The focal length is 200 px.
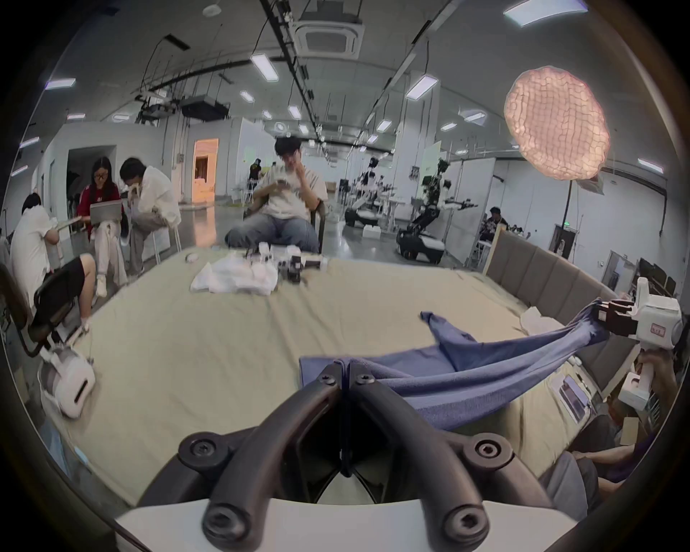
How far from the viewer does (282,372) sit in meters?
0.41

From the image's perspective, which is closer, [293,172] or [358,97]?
[293,172]

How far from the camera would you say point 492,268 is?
1183 mm

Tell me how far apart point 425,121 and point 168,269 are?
6932 mm

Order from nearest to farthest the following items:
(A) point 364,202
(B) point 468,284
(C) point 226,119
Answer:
(B) point 468,284, (A) point 364,202, (C) point 226,119

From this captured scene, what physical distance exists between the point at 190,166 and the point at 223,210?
3.04 meters

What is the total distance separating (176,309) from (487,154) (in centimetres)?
1005.8

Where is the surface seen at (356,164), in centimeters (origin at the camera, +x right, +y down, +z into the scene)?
(41.2, -410.6, 676.0)

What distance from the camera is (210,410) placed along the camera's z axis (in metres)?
0.28

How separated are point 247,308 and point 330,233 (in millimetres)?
3139

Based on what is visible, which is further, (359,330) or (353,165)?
(353,165)

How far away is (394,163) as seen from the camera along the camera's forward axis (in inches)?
214.55

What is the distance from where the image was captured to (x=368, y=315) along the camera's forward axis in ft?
2.20

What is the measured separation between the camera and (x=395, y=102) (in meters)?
4.88

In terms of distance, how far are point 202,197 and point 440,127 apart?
892.3 centimetres

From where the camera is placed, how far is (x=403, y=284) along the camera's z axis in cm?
93.2

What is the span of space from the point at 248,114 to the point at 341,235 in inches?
249.96

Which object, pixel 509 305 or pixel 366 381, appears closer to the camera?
pixel 366 381

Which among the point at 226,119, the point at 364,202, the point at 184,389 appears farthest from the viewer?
the point at 226,119

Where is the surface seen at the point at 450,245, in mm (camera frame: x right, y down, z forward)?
(1905, -566, 3347)

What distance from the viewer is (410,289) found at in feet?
2.93

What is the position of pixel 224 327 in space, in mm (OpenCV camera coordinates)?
(-340, 144, 499)

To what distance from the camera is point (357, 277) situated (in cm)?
92.8
